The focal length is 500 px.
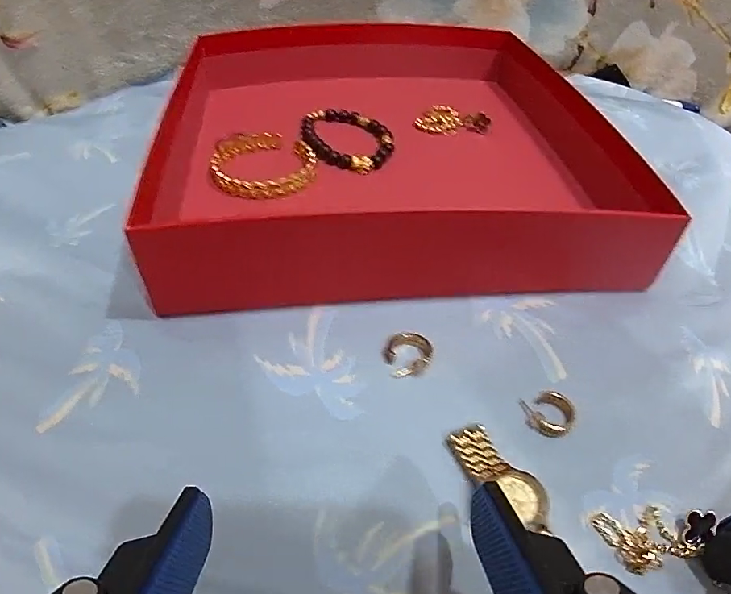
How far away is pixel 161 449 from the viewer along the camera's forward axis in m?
0.14

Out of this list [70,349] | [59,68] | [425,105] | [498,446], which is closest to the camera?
[498,446]

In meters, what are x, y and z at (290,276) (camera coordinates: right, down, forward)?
(-0.028, -0.008, 0.188)

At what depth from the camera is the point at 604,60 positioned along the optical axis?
1.508ft

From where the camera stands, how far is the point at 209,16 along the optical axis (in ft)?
1.27

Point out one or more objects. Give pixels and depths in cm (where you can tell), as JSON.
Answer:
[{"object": "red box", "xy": [401, 261], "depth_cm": 19.1}, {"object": "gold bangle", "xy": [261, 164]}, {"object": "gold watch", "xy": [503, 478]}, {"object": "gold clover chain", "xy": [450, 121]}, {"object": "dark clover pendant", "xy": [700, 528], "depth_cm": 12.4}, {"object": "dark bead bracelet", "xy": [346, 139]}]

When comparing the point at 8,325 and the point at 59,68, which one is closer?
the point at 8,325

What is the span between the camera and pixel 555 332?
19.9 cm

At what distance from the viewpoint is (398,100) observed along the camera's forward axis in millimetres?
342

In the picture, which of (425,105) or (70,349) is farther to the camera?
(425,105)

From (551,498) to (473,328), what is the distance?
0.08m

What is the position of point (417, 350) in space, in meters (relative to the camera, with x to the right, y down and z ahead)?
(0.020, 0.020, 0.186)

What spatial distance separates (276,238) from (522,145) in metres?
0.21

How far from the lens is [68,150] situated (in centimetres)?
30.3

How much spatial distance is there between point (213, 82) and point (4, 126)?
0.847 ft

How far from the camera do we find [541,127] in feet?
1.06

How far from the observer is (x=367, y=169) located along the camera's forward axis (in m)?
0.27

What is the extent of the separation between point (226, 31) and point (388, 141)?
0.24 meters
